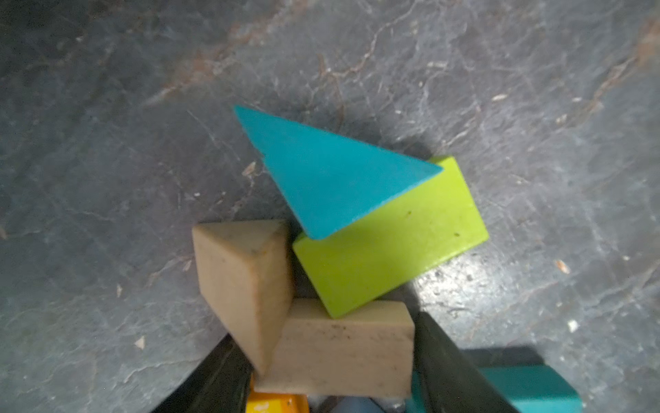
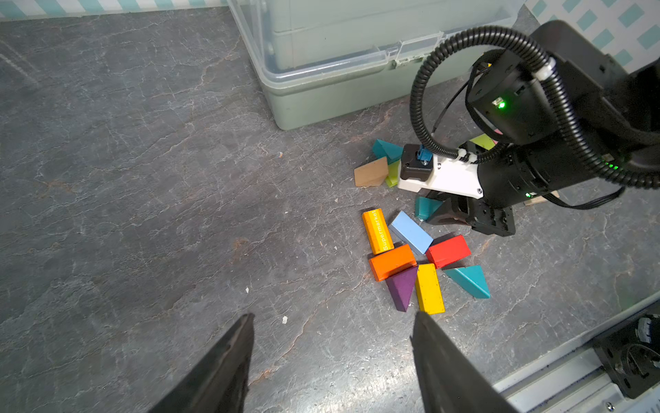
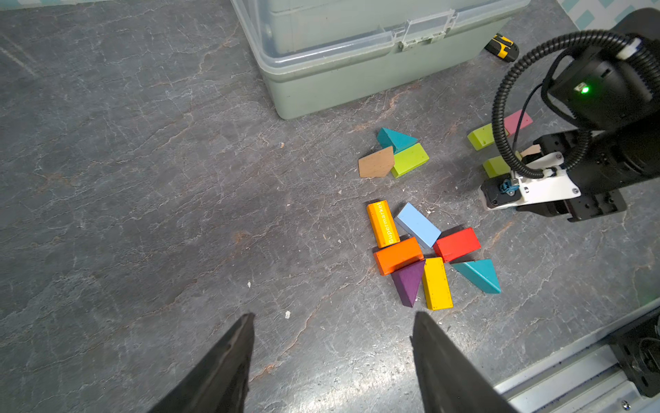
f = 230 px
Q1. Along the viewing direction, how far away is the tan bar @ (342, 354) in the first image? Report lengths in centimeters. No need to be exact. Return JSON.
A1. {"estimate_cm": 8}

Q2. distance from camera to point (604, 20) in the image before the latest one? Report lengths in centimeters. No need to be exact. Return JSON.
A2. {"estimate_cm": 53}

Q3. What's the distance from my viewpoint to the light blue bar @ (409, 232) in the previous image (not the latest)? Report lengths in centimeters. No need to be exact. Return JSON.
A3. {"estimate_cm": 33}

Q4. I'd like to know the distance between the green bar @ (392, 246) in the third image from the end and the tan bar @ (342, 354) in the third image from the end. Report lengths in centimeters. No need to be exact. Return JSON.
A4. {"estimate_cm": 4}

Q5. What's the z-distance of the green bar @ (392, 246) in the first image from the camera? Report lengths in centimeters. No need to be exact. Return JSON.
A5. {"estimate_cm": 8}

